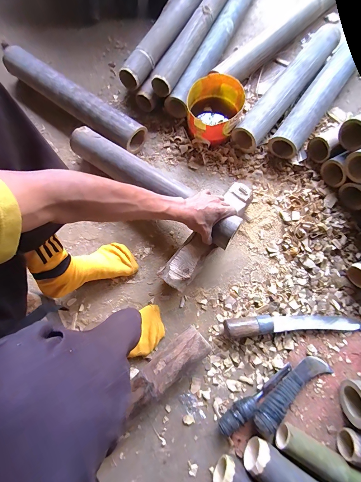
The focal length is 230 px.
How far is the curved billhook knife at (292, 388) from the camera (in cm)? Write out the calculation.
Opposite edges: (322, 360), (256, 429)
Real size parallel to the image plane: about 20.6 cm
Size in pixels = sqrt((322 - 256)^2 + (429 - 360)^2) = 95 px
Distance from the camera = focal length * real size / size in pixels = 230 * 20.6 / 95 = 49.9 cm
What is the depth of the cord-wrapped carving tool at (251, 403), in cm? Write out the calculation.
Opposite edges: (218, 429), (291, 368)
Real size parallel to the image plane: about 20.5 cm
Size in pixels = sqrt((291 - 218)^2 + (429 - 368)^2) = 95 px
Distance from the camera = focal length * real size / size in pixels = 230 * 20.5 / 95 = 49.6 cm
